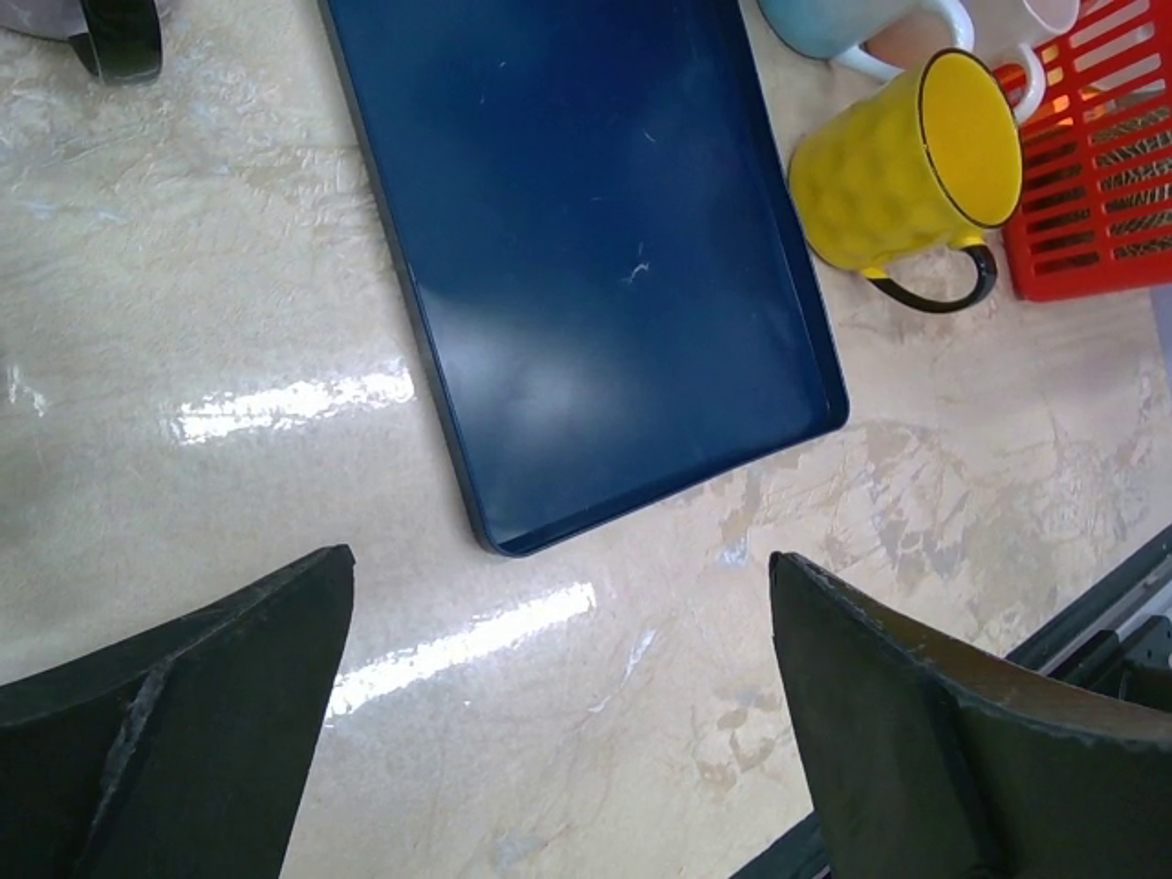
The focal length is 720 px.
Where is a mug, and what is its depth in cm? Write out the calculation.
Pixel: (912, 169)
Opposite edges: (862, 101), (988, 294)
Span in pixels = √((988 − 862)² + (294 − 101)²) = 230 px
Actual span ≈ 11.4 cm
Depth = focal length × actual span / span in pixels = 720 × 11.4 / 230 = 35.7 cm
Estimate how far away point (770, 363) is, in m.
0.37
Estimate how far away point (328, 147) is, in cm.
26.0
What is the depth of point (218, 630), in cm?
9.6
